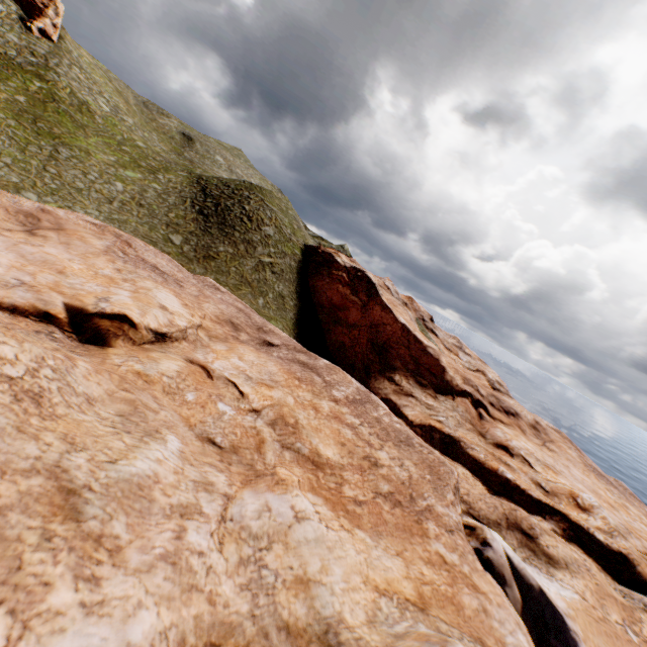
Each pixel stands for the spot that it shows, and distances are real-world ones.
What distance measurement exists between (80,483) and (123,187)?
30922 mm

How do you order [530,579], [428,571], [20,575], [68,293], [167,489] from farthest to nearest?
[68,293] → [530,579] → [428,571] → [167,489] → [20,575]

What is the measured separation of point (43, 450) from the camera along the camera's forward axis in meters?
8.70

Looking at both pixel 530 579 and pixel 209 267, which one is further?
pixel 209 267

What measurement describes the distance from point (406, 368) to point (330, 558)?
25.6 meters

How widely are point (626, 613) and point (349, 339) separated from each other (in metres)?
25.7

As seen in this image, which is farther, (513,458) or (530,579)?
(513,458)

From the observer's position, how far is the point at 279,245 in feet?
124

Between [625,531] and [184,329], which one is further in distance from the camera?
[625,531]

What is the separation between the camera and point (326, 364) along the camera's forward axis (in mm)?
22859

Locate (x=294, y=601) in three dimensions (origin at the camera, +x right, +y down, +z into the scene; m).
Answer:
(-0.84, 8.06, 9.39)

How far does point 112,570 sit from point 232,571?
3.24 metres

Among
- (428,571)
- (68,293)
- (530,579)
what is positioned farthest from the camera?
(68,293)

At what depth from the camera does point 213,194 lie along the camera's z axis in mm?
37688

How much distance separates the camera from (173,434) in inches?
495

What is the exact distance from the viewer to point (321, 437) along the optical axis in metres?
16.5

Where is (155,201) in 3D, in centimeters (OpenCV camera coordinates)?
(-1693, -1225, 3253)

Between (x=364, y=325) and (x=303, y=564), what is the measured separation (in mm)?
25994

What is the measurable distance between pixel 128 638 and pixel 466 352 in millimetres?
53217

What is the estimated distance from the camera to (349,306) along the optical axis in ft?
120

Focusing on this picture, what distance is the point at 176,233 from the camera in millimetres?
31094

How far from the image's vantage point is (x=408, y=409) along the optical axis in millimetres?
30172

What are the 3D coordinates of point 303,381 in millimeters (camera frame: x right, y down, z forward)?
(-1224, 3611, 20094)
